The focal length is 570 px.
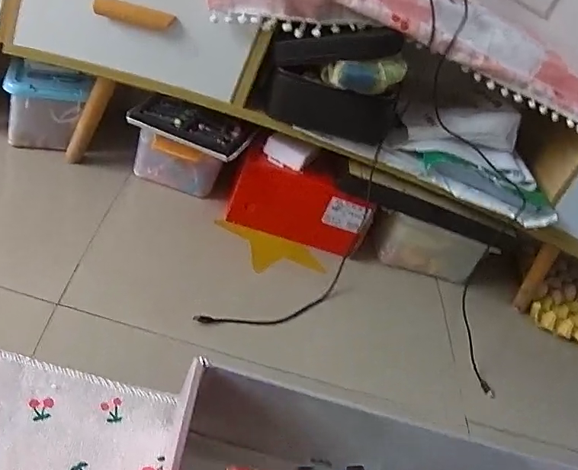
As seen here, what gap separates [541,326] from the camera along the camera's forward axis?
1.035 m

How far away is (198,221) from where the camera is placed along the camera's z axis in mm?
904

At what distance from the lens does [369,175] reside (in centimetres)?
87.1

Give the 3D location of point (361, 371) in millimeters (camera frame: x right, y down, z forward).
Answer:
(102, 190, 775)

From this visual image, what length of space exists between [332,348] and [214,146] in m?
0.348

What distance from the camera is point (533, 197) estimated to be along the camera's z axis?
854mm

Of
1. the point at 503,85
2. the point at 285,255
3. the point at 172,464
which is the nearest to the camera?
the point at 172,464

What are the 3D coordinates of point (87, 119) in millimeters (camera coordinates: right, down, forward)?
(-322, -195, 865)

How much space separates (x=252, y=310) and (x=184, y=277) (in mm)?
108

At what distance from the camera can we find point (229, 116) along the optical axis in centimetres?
87.4

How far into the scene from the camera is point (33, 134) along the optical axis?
2.917 feet

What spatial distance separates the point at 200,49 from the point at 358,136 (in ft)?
0.863

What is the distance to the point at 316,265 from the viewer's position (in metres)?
0.920

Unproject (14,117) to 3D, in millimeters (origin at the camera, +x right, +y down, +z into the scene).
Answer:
(-455, -213, 862)

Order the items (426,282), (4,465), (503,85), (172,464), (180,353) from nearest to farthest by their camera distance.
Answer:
(172,464)
(4,465)
(180,353)
(503,85)
(426,282)

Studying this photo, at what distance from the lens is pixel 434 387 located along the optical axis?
2.624ft

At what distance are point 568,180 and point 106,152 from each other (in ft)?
2.556

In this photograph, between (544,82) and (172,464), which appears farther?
(544,82)

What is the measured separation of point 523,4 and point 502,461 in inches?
38.52

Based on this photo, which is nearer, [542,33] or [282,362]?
[282,362]

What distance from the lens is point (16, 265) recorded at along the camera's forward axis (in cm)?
70.5

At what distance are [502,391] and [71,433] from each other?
2.618 ft

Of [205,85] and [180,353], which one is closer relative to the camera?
[180,353]
